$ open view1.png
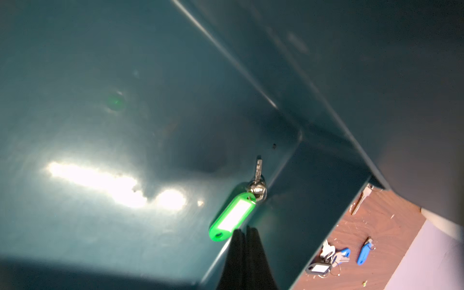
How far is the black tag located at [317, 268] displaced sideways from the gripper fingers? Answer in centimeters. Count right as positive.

12.3

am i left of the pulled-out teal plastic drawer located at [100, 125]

Nope

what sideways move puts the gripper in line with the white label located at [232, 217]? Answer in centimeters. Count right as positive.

-0.4

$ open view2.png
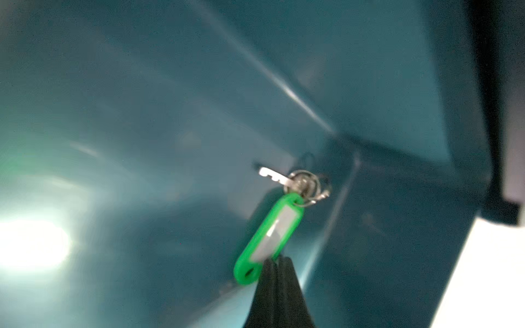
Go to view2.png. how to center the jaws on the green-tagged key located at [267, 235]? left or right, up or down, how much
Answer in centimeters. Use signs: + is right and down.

-0.1, -0.8

